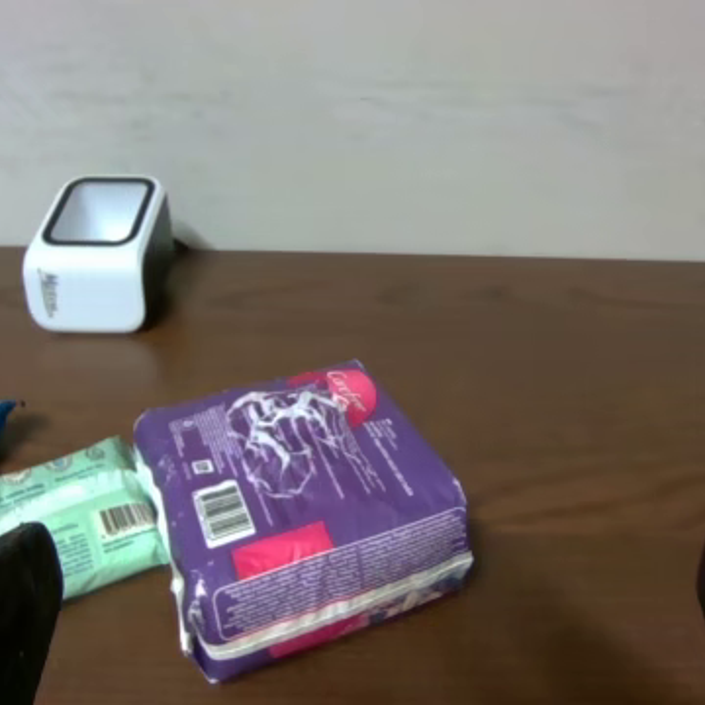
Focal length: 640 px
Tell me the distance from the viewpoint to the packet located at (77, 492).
roughly 29.0 cm
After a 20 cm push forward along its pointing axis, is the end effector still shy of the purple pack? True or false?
false
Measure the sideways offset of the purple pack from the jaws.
left 2.6 cm
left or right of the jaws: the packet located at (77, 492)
left
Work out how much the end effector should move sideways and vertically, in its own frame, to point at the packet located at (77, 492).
left 13.5 cm, then down 10.9 cm
